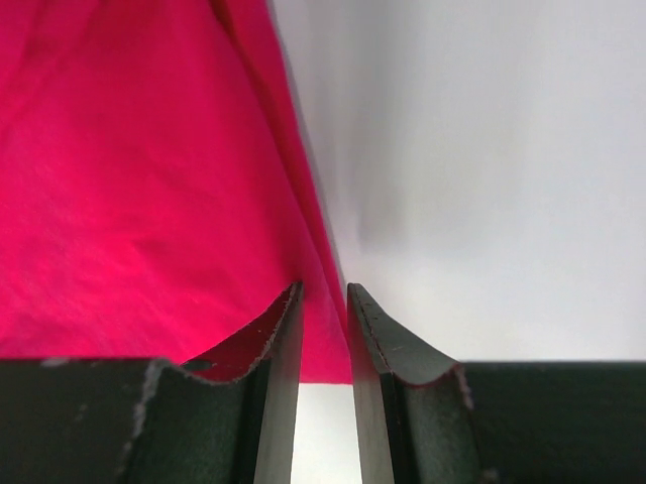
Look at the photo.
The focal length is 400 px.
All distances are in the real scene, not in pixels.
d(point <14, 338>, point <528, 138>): 12.3 in
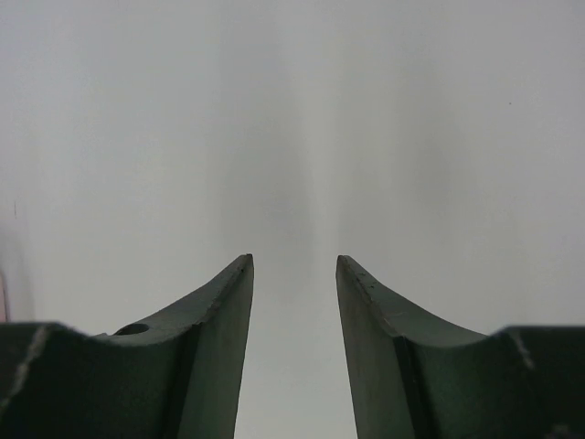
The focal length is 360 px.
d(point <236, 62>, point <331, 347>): 13.5 in
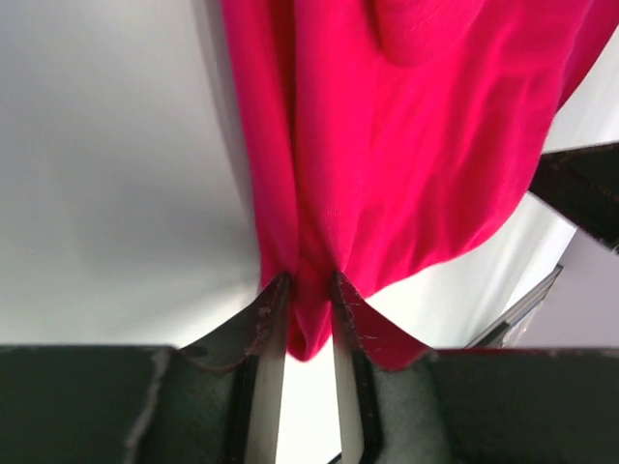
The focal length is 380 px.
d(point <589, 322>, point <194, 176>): 32.0 in
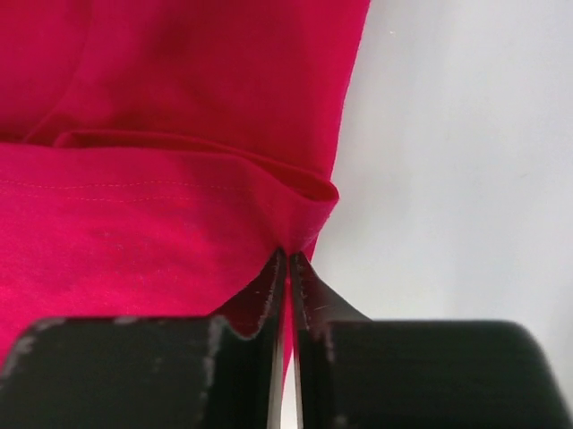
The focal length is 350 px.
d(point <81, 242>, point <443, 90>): 6.3 in
